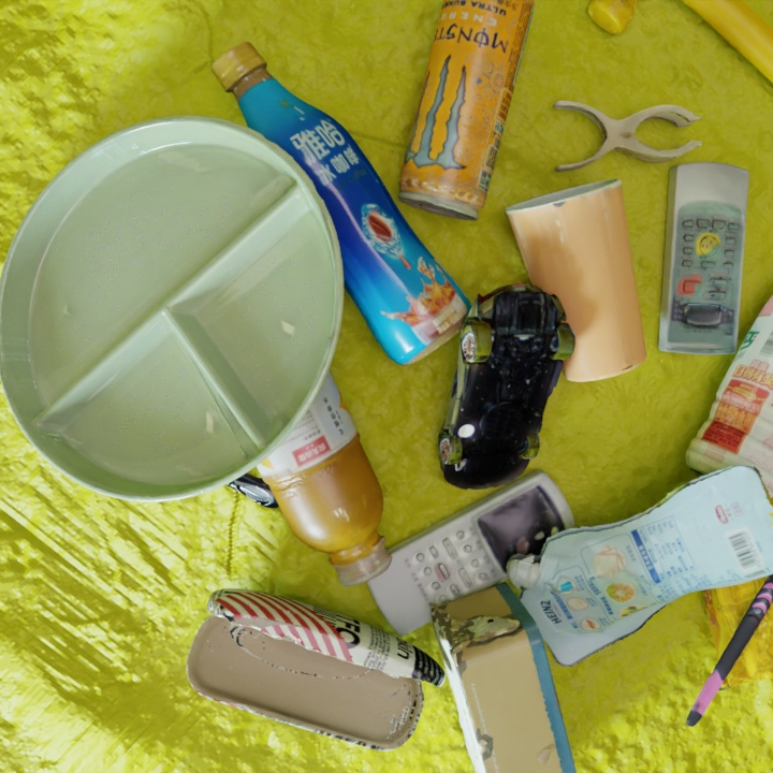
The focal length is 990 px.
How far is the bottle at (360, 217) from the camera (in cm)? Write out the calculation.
Edges: (230, 48), (440, 346)
Actual size: about 23.0 cm
Size in pixels = sqrt((440 - 230)^2 + (346 - 48)^2) = 365 px
Distance from the camera = focal length * actual size / size in pixels = 990 * 23.0 / 365 = 62.4 cm
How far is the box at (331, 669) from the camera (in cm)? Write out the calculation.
Edges: (196, 632), (423, 707)
Actual size: about 15.7 cm
Size in pixels = sqrt((423 - 196)^2 + (707 - 632)^2) = 239 px
Distance from the camera = focal length * actual size / size in pixels = 990 * 15.7 / 239 = 65.0 cm
